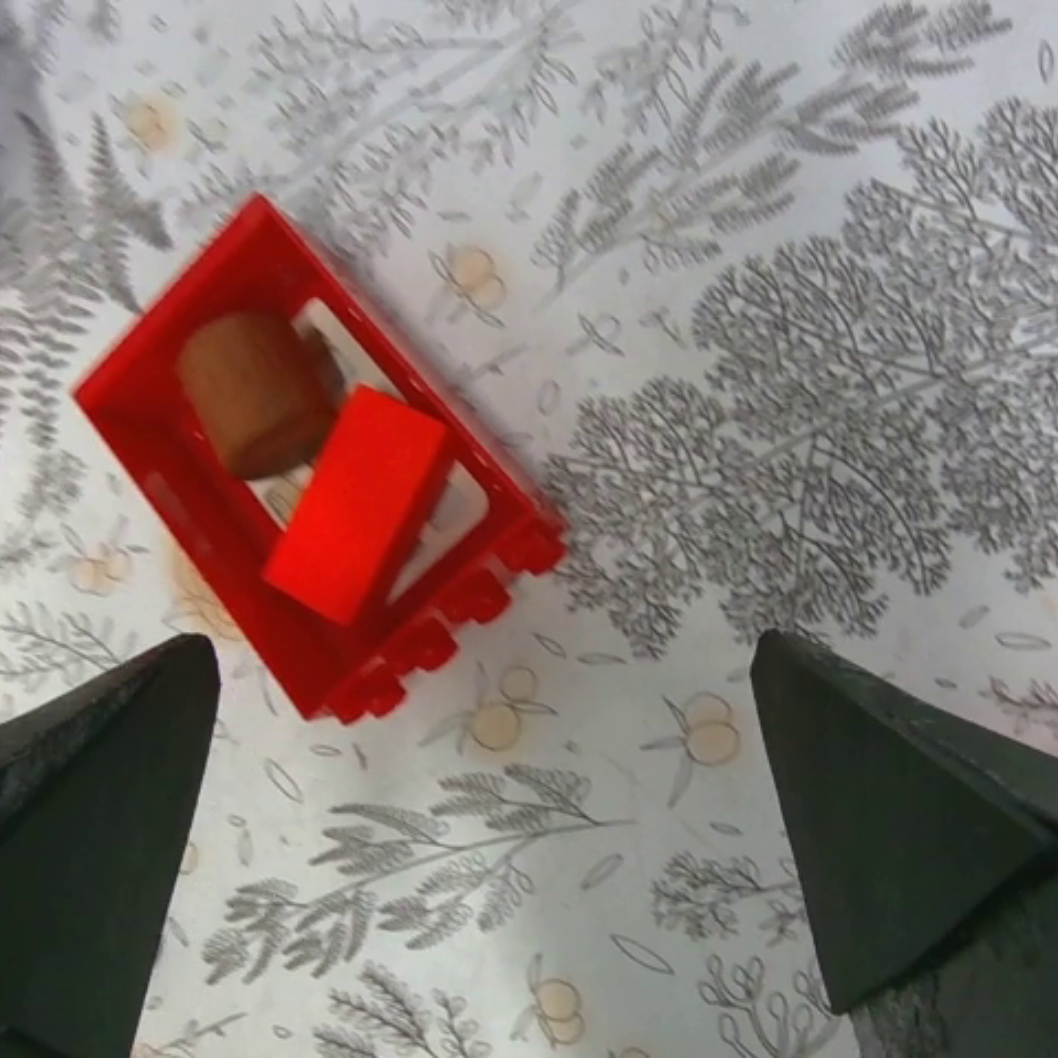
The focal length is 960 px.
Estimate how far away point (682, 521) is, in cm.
20.6
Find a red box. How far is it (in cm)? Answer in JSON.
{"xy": [340, 666], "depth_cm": 20.9}
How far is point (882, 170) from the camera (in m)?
0.199
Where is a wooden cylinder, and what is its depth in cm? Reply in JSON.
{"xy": [256, 369], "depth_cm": 20.8}
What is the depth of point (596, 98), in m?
0.220
